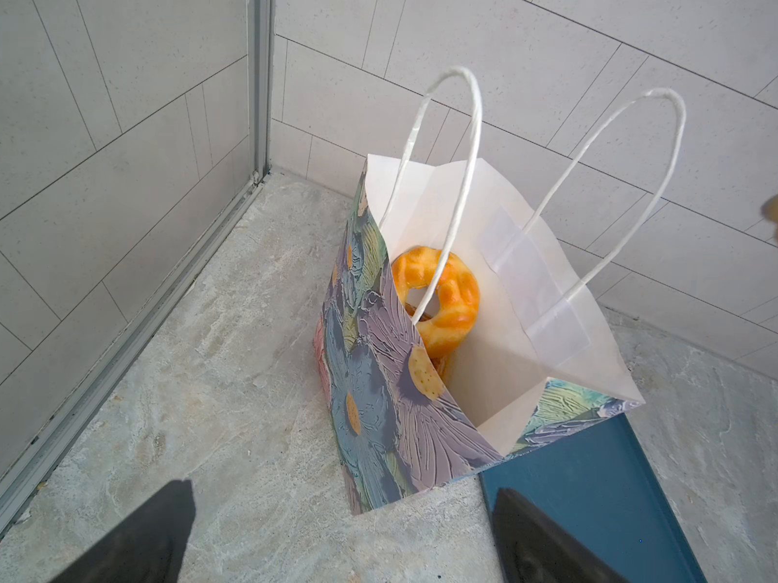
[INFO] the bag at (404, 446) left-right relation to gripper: right
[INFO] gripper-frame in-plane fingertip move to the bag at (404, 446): 4.4 centimeters right / 9.6 centimeters down
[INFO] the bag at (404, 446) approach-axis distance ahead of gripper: 10.3 centimeters
